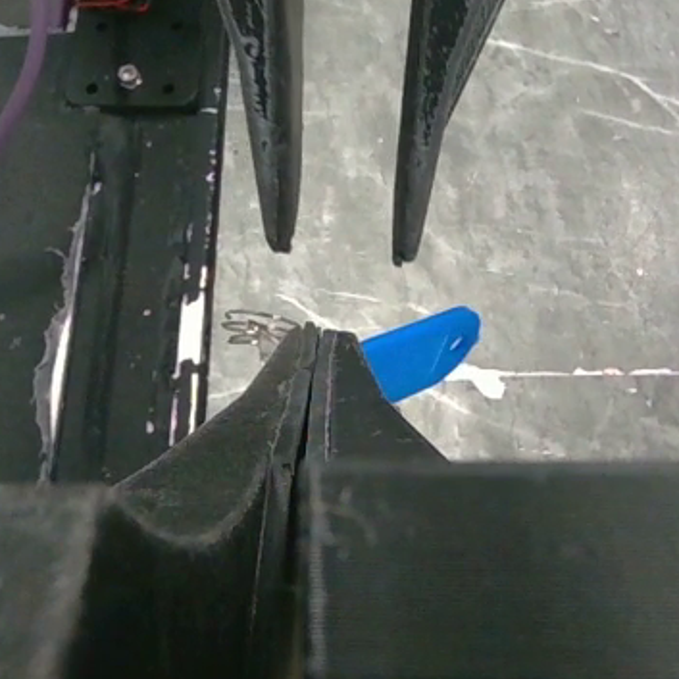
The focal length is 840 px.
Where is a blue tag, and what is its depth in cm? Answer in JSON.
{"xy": [426, 351], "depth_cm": 17.6}
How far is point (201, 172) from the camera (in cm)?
42.4
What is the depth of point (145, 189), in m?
0.419
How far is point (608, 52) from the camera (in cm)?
45.4
